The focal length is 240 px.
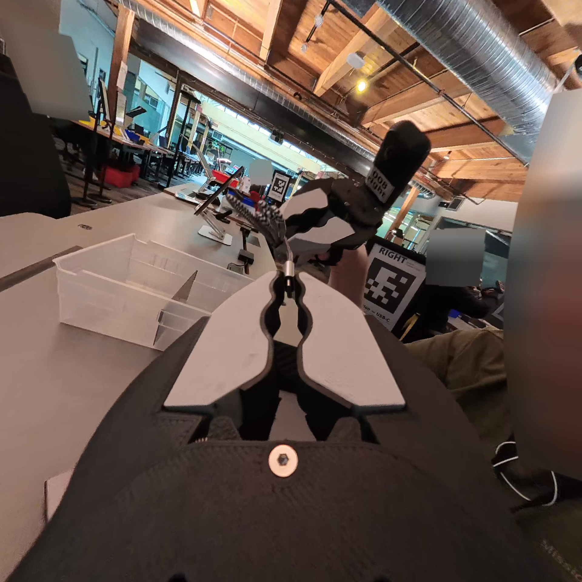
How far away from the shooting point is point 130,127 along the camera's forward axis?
479.0cm

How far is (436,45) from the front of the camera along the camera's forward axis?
6.716ft

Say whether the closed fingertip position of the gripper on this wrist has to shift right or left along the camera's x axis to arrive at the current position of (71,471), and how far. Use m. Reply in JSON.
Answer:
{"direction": "left", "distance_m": 0.201}

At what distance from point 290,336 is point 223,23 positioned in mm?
6491

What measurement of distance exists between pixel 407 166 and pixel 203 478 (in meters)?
0.29

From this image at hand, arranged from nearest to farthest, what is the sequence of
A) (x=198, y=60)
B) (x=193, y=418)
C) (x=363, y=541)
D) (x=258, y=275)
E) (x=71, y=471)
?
(x=363, y=541)
(x=193, y=418)
(x=71, y=471)
(x=258, y=275)
(x=198, y=60)

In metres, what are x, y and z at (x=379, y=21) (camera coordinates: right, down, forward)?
(1.008, -3.076, 2.786)

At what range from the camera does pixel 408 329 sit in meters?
1.71

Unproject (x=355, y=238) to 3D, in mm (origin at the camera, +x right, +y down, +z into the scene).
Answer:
(70, -58, 267)

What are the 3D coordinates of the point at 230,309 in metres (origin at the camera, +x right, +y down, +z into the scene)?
(-0.024, 0.007, 0.098)

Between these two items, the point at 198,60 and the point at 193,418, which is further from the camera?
the point at 198,60

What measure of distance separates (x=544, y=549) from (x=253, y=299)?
0.39 metres

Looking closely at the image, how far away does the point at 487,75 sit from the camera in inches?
82.80

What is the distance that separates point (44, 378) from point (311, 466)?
1.254 feet

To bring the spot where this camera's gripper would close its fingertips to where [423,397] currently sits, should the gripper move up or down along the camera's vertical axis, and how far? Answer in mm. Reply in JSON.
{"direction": "down", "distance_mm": 38}

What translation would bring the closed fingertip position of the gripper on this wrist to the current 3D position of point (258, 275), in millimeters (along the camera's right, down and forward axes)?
(-140, -59, 905)

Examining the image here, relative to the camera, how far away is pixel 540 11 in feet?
6.89

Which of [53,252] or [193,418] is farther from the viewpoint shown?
[53,252]

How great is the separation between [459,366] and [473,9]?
9.188 ft

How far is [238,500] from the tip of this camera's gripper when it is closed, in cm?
11.0

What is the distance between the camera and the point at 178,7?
4.10 metres

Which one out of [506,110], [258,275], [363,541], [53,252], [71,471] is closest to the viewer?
[363,541]

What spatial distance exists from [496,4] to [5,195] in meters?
3.93

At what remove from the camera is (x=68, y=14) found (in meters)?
4.39

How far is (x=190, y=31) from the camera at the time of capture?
4300mm

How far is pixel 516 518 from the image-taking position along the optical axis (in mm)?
269

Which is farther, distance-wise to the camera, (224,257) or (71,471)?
(224,257)
